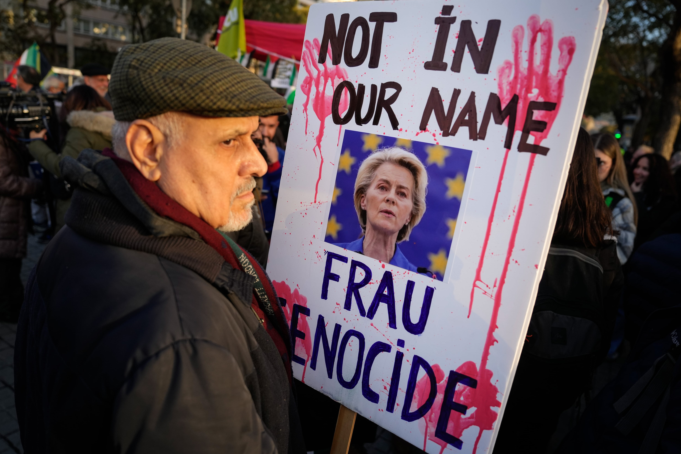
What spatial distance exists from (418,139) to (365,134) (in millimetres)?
183

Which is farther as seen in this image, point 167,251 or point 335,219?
point 335,219

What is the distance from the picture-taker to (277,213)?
63.5 inches

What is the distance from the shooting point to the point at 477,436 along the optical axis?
1.20 metres

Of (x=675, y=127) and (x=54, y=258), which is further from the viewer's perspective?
(x=675, y=127)

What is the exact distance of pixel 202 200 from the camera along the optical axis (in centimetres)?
101

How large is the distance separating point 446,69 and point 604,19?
374 mm

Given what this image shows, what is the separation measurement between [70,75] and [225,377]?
845 inches

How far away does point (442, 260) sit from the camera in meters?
1.23

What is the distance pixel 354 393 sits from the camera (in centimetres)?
141

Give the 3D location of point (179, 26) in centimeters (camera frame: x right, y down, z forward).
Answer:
(-269, -334, 734)

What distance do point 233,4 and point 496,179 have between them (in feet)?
17.2

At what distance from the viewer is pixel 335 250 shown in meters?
1.45

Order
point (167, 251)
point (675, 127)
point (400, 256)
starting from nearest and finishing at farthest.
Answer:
point (167, 251)
point (400, 256)
point (675, 127)

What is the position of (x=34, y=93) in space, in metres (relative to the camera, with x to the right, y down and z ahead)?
(-2.70, -1.18, 3.89)

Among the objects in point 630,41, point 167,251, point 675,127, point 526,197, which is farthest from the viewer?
point 630,41

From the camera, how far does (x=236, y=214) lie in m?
1.11

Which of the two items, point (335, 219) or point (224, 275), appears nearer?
point (224, 275)

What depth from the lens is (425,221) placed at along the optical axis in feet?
4.18

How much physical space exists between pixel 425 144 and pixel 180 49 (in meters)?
0.68

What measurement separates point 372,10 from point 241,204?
29.0 inches

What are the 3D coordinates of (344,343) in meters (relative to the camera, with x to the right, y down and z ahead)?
(0.01, 0.38, 1.43)

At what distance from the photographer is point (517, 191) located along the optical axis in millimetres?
1108
